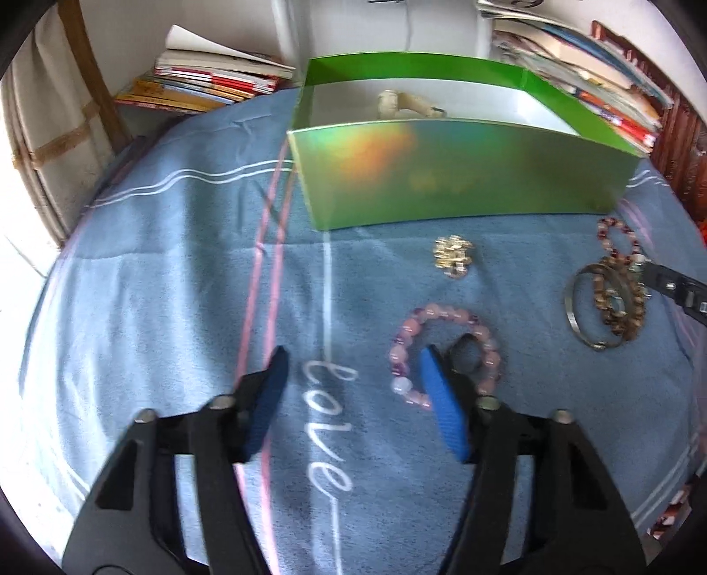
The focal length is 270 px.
Please compute the straight-line distance between point (180, 308) and point (284, 97). Answer in metres. Format: JSON
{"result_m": 0.331}
Camera distance of point (284, 97), in metres? Format: JSON
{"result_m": 0.319}
From the camera, how far is point (131, 235), in metres? Format: JSON
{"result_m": 0.202}
Where along the depth axis is point (308, 438), counting from the camera, in metres? Format: JSON
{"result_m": 0.109}
Find the distance between point (366, 94) and the camera. Answer in metres. Format: JSON
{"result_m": 0.259}
Camera-to-point (180, 308) range, in metres? Format: JSON
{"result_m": 0.151}
How far away does point (386, 84) sit from the point where this was shot, in metres? Format: JSON
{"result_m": 0.251}
Tell me if point (389, 477) is beyond 0.04m from the camera. Format: JSON
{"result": true}
